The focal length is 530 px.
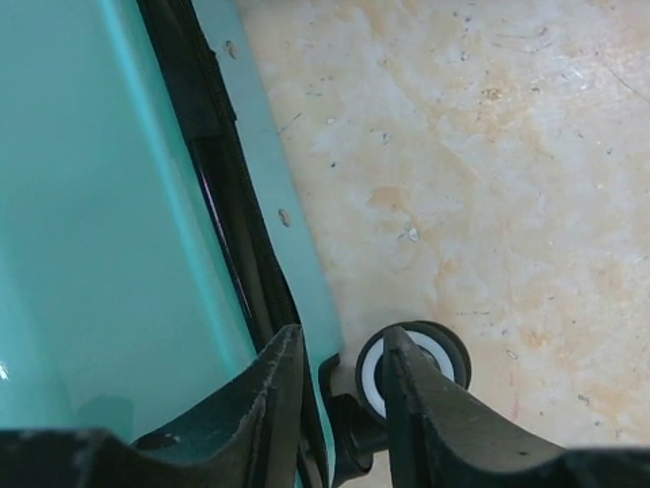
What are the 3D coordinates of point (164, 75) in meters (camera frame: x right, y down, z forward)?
(-0.063, -0.066, 0.213)

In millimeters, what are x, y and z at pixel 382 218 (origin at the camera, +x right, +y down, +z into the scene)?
(34, -14, 312)

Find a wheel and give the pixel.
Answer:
[454,347]

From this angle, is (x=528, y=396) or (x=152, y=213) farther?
(x=528, y=396)

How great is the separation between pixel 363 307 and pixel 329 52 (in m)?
0.15

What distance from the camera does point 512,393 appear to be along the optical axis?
286 millimetres

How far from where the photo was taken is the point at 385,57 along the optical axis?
312 millimetres

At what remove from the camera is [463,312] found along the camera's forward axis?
29.6 centimetres

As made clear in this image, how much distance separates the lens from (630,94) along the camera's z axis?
0.882 feet

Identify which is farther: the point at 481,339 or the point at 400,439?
the point at 481,339

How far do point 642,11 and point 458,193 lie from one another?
5.02 inches

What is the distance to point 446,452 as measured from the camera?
66mm

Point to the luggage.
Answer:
[37,193]

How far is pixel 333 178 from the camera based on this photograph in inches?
12.69

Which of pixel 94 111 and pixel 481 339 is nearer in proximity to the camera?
pixel 94 111

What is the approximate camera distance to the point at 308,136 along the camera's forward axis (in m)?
0.33

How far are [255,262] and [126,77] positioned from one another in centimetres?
8.2

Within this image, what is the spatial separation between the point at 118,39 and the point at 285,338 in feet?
0.44

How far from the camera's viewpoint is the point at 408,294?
1.007 ft
